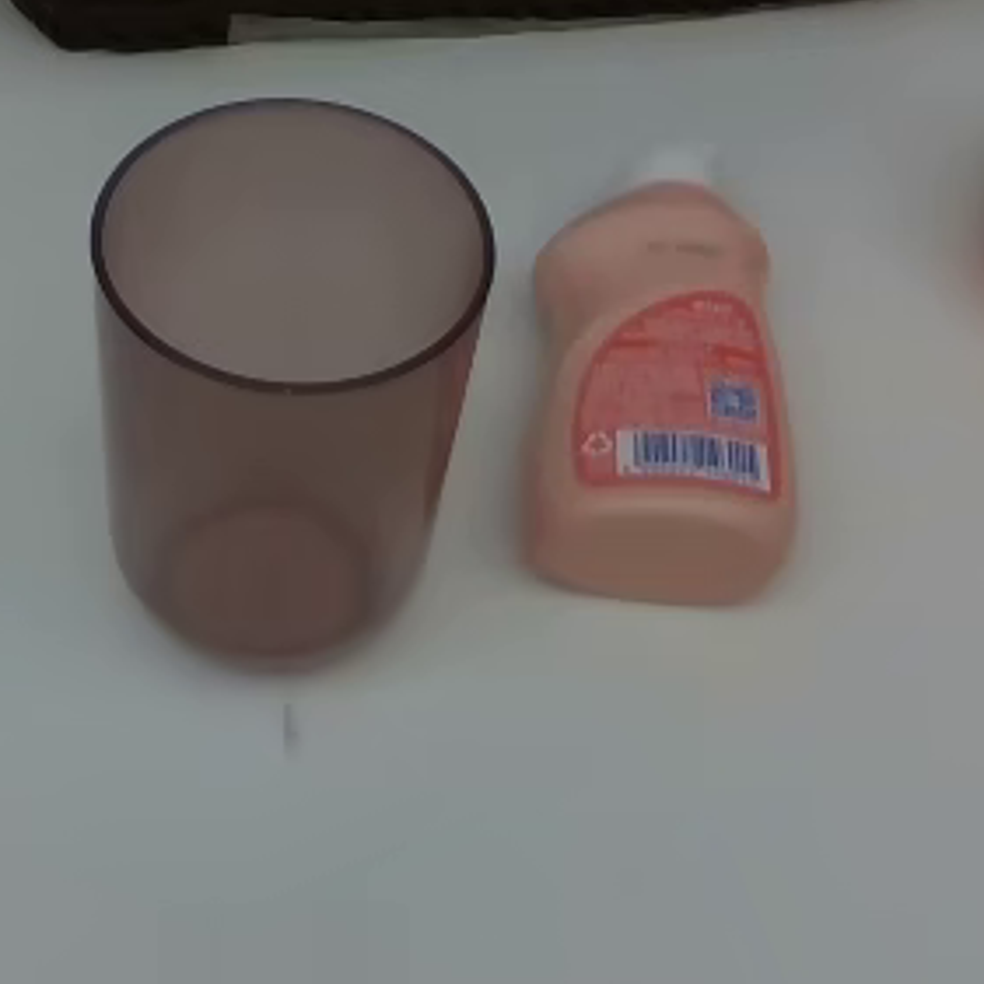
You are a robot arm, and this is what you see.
What should the robot do to move the pink bottle located at <656, 453> to where the mauve cup located at <292, 253> is? Give the distances along the camera's left/right, up/down and forward/back. In centimetres, please.
=> Left: 7.3 centimeters, up: 3.4 centimeters and back: 4.5 centimeters.
Robot gripper fingers open to 10 centimeters: is the mauve cup too wide to fit between them?
=> No.
With the gripper fingers opening to 8 centimeters, is the pink bottle narrow enough to fit between them?
=> Yes.
